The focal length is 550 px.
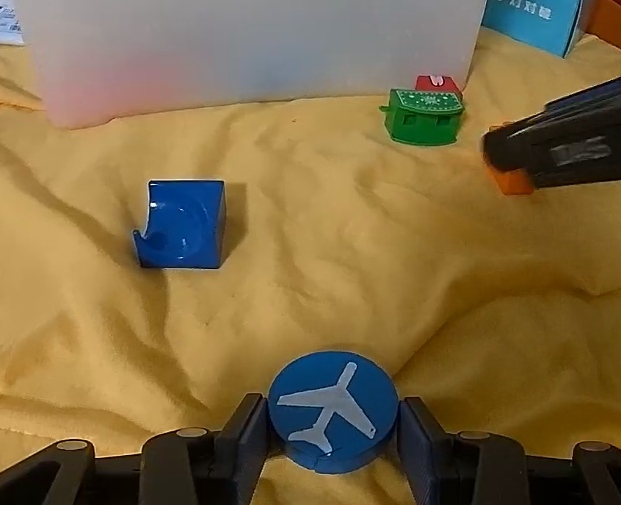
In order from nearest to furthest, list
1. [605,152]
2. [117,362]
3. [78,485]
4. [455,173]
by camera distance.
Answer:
[78,485], [605,152], [117,362], [455,173]

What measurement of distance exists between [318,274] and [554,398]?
0.317 ft

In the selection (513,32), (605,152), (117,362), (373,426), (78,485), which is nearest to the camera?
(78,485)

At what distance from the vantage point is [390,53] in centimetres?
27.6

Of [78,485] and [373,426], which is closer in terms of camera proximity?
[78,485]

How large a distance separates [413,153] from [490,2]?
0.684 ft

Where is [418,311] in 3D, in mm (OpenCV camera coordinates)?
(38, 21, 191)

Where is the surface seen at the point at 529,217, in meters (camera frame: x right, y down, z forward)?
(0.097, -0.017, 0.231)

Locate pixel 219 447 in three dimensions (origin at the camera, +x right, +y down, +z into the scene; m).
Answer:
(-0.019, 0.039, 0.105)

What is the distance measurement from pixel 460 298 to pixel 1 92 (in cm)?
28.2

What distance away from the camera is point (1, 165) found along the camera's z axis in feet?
0.77

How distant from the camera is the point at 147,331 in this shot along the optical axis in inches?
7.09

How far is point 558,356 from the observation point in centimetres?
17.7

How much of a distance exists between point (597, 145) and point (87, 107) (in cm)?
24.2

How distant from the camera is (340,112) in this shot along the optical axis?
28.0 centimetres

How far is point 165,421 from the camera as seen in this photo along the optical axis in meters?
0.16

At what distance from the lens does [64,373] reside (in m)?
0.17

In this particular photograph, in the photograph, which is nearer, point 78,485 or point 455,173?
point 78,485

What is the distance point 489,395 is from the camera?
0.17 m

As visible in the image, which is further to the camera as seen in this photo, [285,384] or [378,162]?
[378,162]

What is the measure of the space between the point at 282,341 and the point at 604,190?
7.10 inches

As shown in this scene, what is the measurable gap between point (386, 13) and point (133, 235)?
163 millimetres

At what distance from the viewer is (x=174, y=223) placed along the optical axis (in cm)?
20.8
